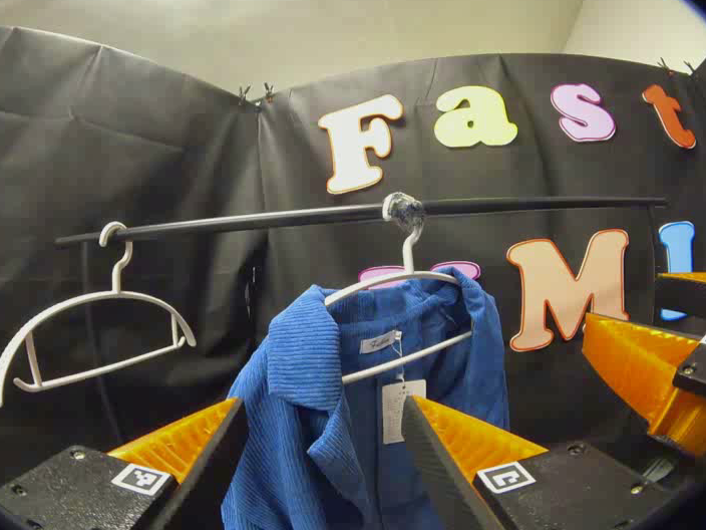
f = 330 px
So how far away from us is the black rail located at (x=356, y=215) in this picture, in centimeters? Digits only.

30.3

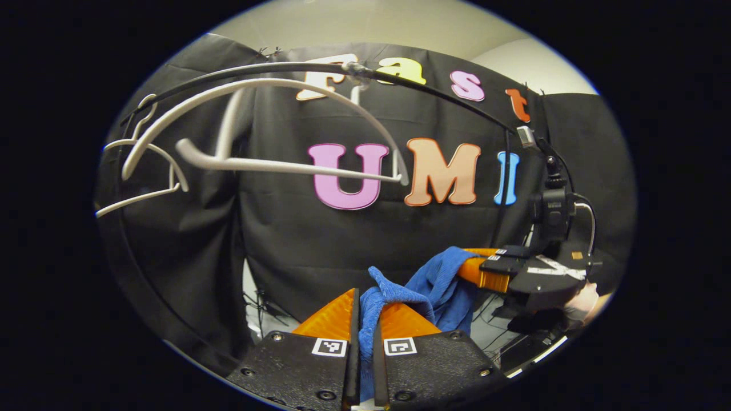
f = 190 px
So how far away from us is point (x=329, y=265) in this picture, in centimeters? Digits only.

71.6

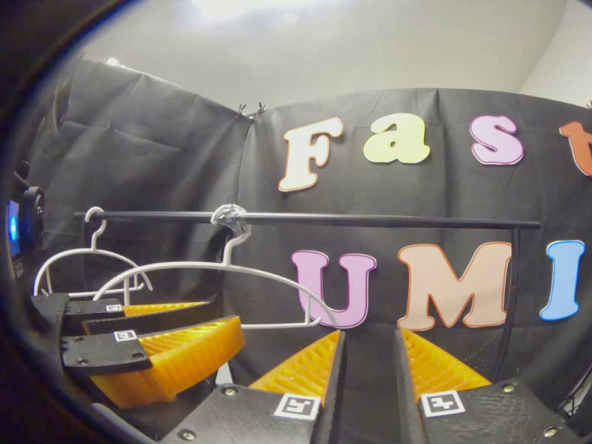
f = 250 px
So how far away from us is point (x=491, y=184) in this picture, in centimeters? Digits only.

55.2

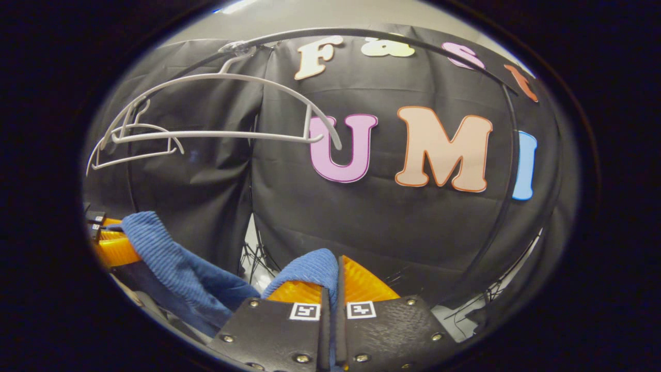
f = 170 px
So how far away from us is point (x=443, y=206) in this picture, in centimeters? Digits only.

48.7

